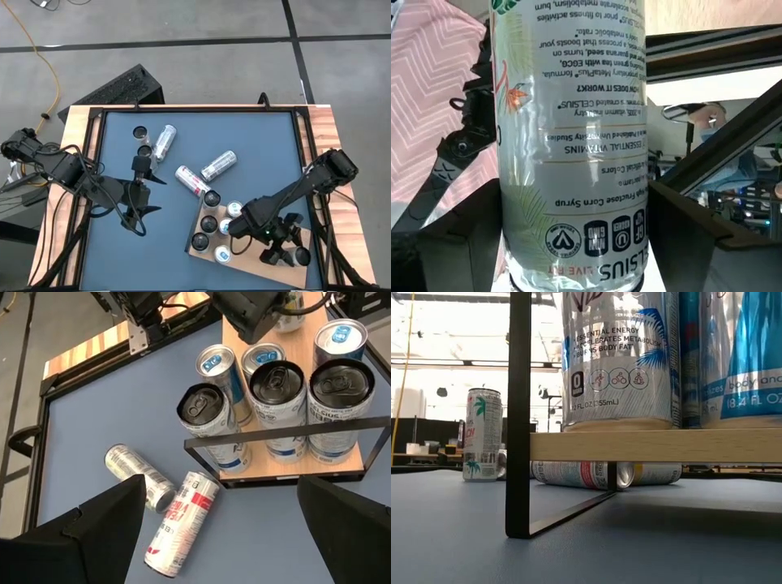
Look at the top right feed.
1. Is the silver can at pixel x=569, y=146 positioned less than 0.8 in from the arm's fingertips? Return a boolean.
false
